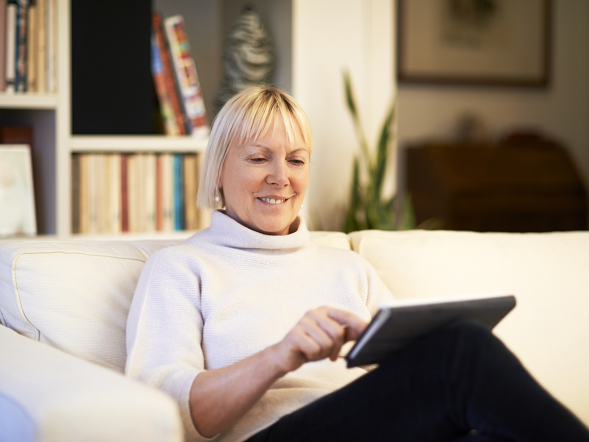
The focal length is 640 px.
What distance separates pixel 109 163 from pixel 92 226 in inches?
9.2

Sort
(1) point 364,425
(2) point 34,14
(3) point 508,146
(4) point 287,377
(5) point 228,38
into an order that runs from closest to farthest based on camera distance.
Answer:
1. (1) point 364,425
2. (4) point 287,377
3. (2) point 34,14
4. (5) point 228,38
5. (3) point 508,146

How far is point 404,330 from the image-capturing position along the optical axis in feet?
3.01

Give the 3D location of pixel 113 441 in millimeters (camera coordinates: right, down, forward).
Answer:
(-209, 255, 750)

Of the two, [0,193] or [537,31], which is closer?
[0,193]

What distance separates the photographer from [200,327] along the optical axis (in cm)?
117

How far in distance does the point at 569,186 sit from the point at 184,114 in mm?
2924

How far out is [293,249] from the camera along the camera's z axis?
134 centimetres

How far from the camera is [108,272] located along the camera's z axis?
1.32 meters

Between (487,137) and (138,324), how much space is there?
13.4ft

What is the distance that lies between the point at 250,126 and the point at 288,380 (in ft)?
1.65

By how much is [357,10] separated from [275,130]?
1539mm

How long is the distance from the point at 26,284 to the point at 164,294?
30cm

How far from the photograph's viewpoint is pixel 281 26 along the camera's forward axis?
2.63 metres

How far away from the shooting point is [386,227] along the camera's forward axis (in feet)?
8.69

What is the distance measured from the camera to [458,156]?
417 cm

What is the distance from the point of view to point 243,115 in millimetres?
1302

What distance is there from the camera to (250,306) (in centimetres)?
121

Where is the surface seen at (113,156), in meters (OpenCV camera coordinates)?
(-0.64, -0.23, 2.30)

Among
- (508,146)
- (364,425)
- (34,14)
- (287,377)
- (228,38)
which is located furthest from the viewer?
(508,146)

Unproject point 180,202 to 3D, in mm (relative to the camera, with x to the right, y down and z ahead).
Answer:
(-425, -70, 2404)

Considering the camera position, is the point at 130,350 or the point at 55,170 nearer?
the point at 130,350

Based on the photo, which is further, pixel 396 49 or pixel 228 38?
pixel 396 49
